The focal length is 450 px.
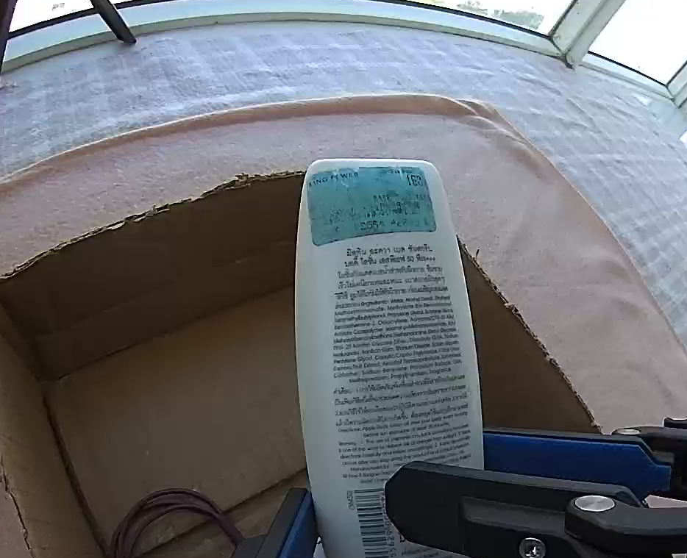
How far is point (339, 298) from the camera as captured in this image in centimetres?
10.5

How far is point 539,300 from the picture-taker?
263 mm

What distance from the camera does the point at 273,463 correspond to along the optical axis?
160 millimetres

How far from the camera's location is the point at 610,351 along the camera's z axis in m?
0.257

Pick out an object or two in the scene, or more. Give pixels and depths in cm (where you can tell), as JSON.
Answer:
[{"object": "purple hair band", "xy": [165, 520]}, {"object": "open cardboard box", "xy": [120, 292], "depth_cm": 15.4}]

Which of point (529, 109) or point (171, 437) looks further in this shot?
point (529, 109)

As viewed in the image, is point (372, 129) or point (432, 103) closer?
point (372, 129)

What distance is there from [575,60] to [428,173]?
31.23 inches

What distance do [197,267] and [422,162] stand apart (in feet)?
0.321

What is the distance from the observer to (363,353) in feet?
0.334

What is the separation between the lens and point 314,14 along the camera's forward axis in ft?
1.449

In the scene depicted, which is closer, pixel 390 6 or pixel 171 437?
pixel 171 437

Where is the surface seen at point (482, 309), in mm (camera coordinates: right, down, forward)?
(54, 11, 169)

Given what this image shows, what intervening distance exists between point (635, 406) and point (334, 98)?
302 millimetres

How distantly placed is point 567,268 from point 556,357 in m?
0.083

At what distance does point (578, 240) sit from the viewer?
31.8cm

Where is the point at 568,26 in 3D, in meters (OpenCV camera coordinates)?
(0.369, -0.480, 0.653)

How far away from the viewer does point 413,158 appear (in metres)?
0.316
